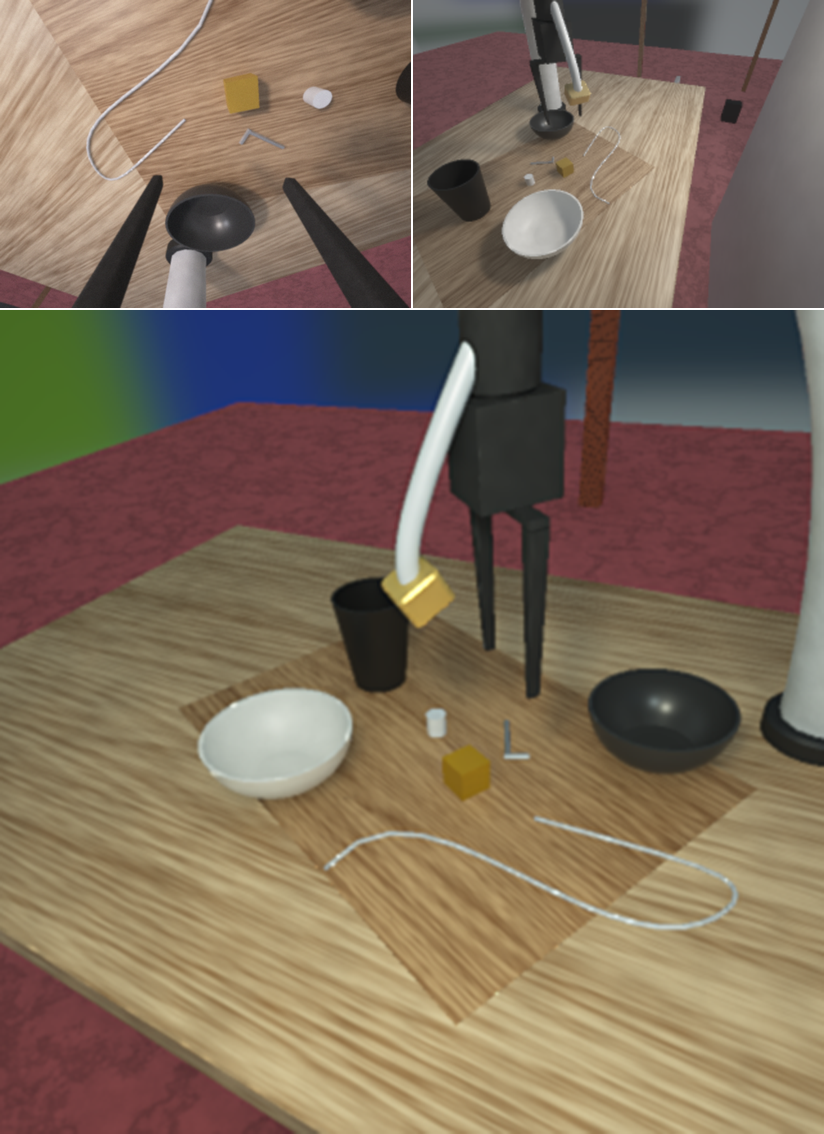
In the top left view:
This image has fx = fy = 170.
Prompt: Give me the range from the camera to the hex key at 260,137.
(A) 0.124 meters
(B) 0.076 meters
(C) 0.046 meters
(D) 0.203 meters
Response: D

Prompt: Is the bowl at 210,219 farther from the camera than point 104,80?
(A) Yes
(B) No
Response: A

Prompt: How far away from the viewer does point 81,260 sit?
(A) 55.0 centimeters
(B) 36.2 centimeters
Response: B

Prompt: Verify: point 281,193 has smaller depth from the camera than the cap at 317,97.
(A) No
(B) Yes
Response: A

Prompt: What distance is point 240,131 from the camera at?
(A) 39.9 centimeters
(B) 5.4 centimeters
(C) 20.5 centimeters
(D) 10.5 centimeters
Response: C

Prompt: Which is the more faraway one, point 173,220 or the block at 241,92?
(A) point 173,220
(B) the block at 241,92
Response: A

